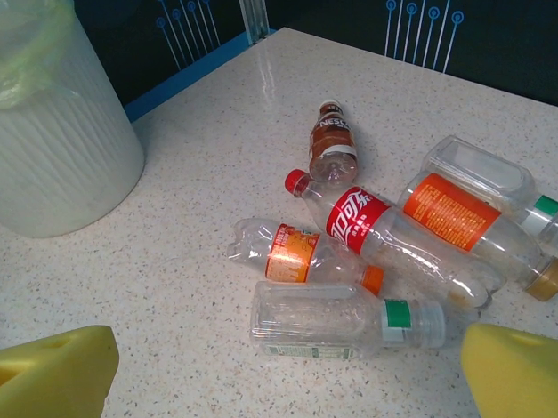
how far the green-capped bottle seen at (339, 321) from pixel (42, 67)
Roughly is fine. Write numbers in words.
thirty-six centimetres

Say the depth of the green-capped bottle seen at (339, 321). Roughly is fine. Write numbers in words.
twenty-nine centimetres

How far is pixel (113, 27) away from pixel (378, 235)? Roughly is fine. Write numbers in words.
fifty-seven centimetres

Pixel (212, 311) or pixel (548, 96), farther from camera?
pixel (548, 96)

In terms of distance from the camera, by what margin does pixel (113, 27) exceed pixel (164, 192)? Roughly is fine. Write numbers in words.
ten centimetres

